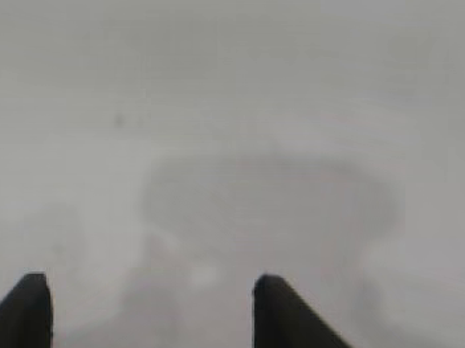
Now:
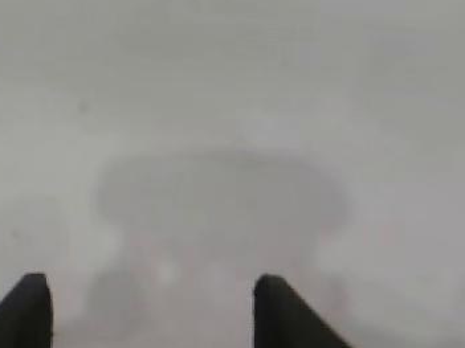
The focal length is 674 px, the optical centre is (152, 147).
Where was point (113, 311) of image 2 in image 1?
[148, 319]
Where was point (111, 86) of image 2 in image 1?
[140, 96]
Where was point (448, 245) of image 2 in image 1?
out of view
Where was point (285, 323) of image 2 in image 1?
on the gripper
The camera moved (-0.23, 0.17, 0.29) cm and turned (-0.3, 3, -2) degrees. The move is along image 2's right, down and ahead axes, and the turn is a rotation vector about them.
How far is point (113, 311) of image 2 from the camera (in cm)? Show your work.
Same point in image 1: (148, 319)
Lens distortion: small
Without the rotation = (148, 319) rotated by (0.3, -3, 2) degrees = (107, 315)
Disparity in x = 107 - 113 = -6 px, too small to triangulate
Estimated depth: about 23.7 cm
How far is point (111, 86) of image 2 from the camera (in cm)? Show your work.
Same point in image 1: (140, 96)
Lens distortion: small
Without the rotation = (140, 96) rotated by (0.3, -3, 2) degrees = (106, 91)
Disparity in x = 106 - 111 = -5 px, too small to triangulate
Estimated depth: about 25.1 cm
